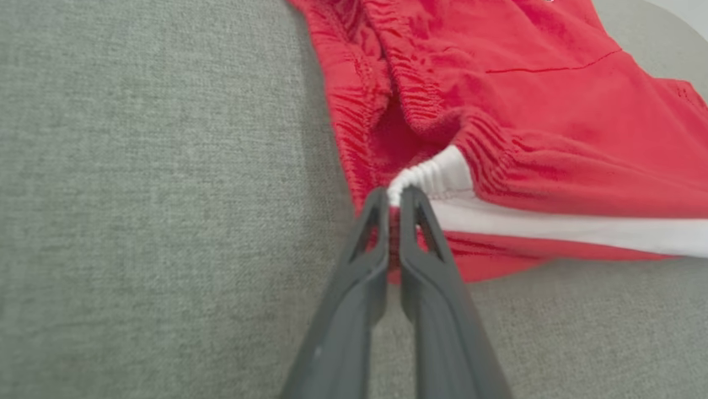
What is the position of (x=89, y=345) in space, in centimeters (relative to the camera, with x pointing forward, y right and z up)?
(10.4, -6.2, -3.4)

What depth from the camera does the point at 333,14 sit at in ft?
0.562

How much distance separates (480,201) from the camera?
5.29 inches

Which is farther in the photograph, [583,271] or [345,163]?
[583,271]

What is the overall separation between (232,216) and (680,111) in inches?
11.44

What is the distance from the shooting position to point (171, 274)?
0.379 ft

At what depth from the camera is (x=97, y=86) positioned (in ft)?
0.422

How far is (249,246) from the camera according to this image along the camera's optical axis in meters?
0.125

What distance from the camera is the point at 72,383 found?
3.96 inches

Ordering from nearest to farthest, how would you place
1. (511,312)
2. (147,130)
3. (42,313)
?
1. (42,313)
2. (147,130)
3. (511,312)

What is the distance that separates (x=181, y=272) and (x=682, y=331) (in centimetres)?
21.6

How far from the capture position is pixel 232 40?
0.509 feet

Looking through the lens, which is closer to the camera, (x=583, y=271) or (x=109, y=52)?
(x=109, y=52)

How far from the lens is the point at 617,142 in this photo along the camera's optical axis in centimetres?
21.1

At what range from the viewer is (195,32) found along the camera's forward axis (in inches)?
5.95

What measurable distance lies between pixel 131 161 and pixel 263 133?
40mm

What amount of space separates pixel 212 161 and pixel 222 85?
30 mm

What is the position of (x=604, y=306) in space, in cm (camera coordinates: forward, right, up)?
(17.0, 10.5, -4.5)

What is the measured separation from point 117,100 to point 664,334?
23.7cm

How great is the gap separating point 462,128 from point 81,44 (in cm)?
12.6

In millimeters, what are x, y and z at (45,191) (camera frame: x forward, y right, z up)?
(112, -80, 2)

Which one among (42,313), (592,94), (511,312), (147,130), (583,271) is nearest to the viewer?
(42,313)

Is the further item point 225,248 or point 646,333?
point 646,333
